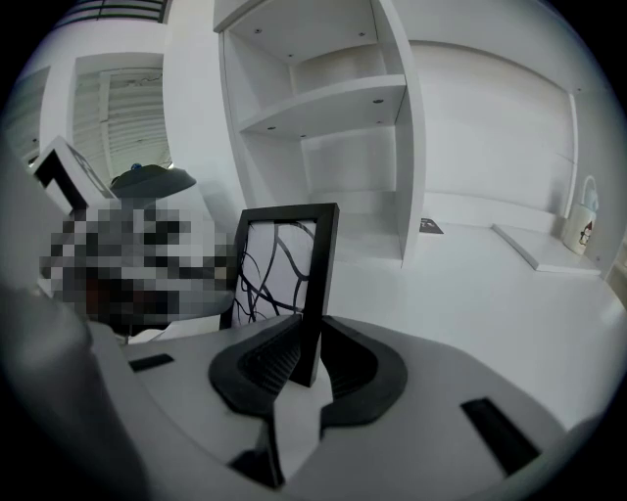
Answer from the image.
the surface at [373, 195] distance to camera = 37.9 cm.
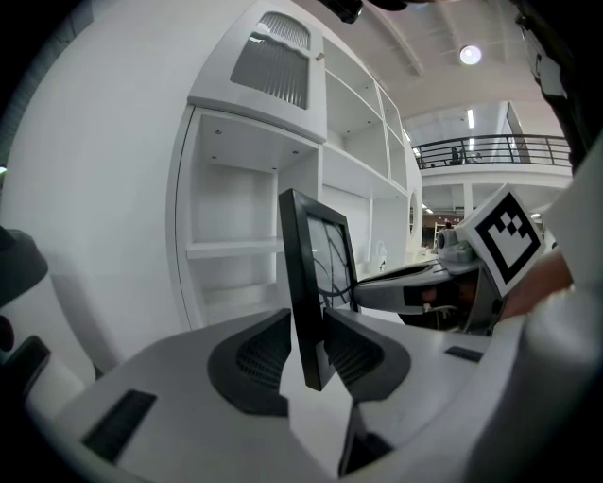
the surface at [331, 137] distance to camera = 62.5 cm.
